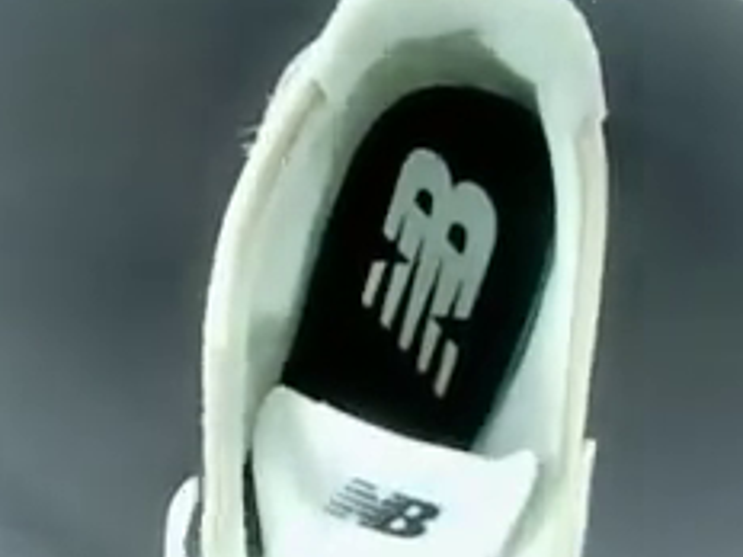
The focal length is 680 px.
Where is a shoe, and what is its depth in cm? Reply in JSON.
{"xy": [376, 539], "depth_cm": 14.3}
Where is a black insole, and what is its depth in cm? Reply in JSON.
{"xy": [424, 283], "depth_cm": 17.3}
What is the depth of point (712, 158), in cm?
20.0
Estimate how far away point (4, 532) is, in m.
0.245
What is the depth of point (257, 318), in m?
0.152
